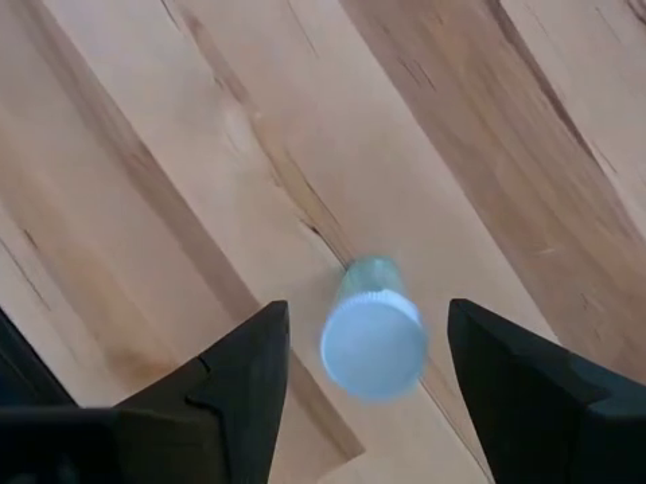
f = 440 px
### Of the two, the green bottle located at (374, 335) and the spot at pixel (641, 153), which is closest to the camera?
The green bottle located at (374, 335).

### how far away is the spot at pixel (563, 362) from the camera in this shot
71 mm.

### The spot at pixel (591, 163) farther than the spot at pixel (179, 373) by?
79 mm.

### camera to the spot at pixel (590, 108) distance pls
145 mm.

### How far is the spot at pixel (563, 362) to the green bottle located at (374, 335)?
41 mm.

